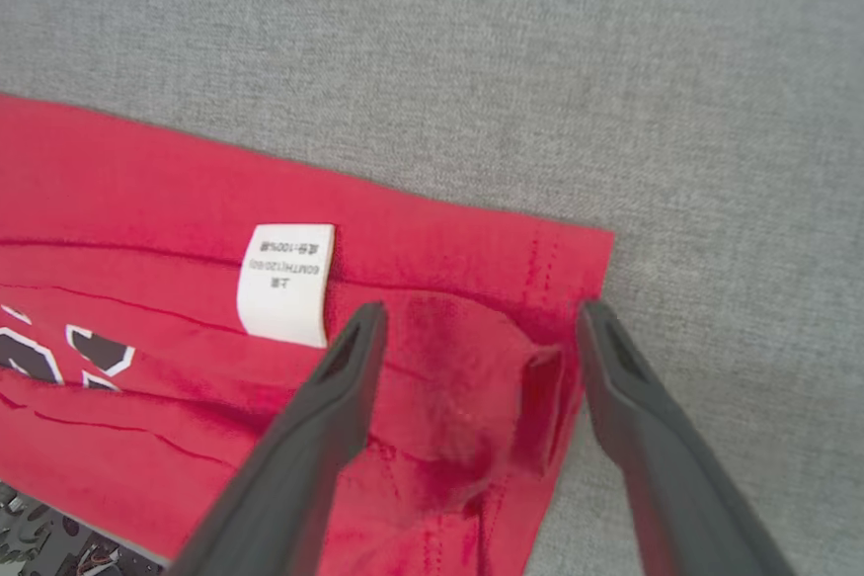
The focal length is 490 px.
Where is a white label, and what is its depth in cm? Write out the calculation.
Pixel: (286, 282)
Endpoints: (279, 339), (288, 225)
Span in pixels = √((288 − 279)² + (339 − 225)²) = 114 px
Actual span ≈ 3.0 cm
Depth = focal length × actual span ÷ span in pixels = 490 × 3.0 ÷ 114 = 12.9 cm
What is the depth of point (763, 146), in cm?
10.3
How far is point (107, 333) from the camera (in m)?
0.147
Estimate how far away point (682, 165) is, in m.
0.106
